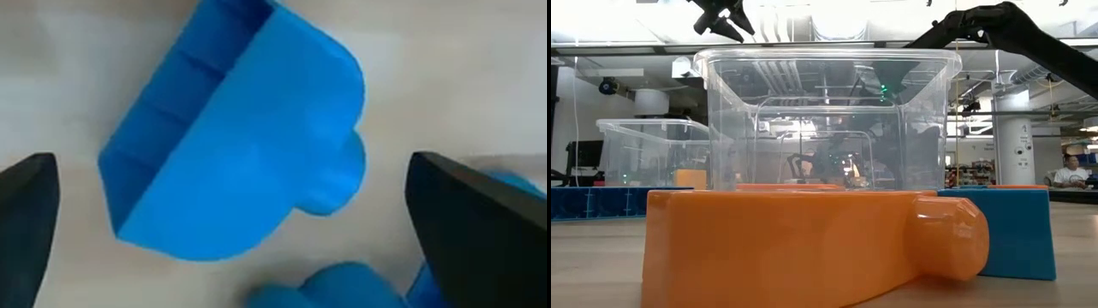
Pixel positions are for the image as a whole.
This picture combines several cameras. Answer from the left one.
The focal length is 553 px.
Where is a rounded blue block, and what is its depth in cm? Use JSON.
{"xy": [239, 132], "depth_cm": 12.1}
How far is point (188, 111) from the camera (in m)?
0.132
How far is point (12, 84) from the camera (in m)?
0.135
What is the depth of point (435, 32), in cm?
16.5
